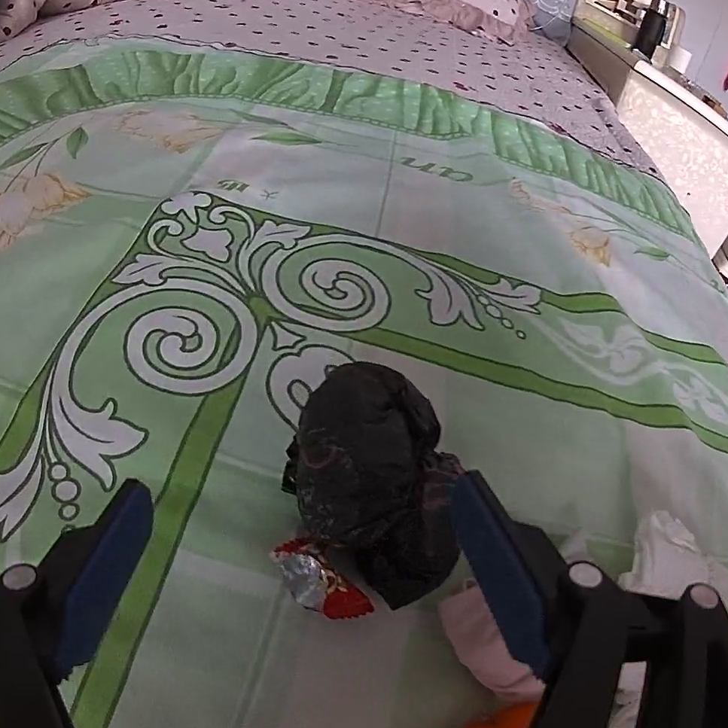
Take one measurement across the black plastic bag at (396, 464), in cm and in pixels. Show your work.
Physical size ~ 6.0 cm
Edges: (327, 543), (437, 419)
Size in the image = sqrt((437 - 327)**2 + (543 - 419)**2) = 166 px
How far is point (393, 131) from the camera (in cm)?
41.8
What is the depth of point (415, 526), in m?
0.150
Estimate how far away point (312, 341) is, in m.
0.241
